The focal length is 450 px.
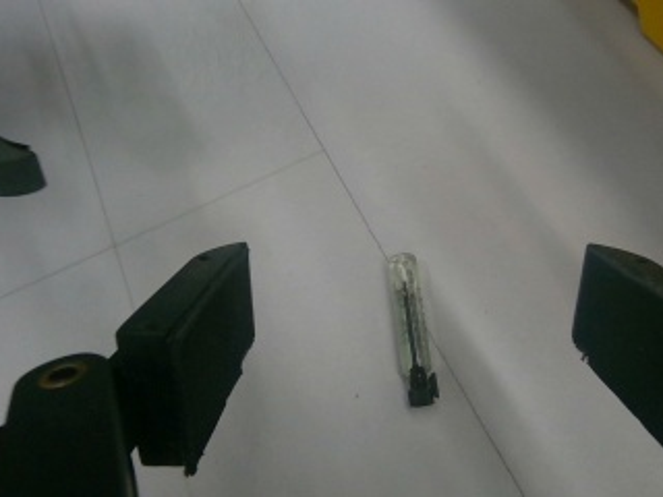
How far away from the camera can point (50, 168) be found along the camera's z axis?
0.678 feet

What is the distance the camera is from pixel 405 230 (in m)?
0.173

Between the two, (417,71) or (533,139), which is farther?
(417,71)

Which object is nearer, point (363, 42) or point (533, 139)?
point (533, 139)

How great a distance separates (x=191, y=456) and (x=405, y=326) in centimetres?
9.6

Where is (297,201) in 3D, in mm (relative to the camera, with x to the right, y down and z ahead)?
(-13, -19, 184)

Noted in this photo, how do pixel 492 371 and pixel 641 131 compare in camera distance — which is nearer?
pixel 492 371

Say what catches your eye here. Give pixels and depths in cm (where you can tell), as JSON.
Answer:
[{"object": "small clear vial", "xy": [409, 328]}, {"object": "white worktop", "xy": [514, 133], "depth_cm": 18.3}]

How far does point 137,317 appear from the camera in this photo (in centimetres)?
7.0

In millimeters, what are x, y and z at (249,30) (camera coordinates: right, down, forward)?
(-40, -108, 226)

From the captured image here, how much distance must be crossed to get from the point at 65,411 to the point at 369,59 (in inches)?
7.59

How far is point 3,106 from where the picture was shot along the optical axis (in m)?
0.225

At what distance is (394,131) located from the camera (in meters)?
0.192

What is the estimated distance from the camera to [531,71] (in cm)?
19.5

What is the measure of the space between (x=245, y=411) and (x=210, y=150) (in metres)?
0.110

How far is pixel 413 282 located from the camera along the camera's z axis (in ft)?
0.517

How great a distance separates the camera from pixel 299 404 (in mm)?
153
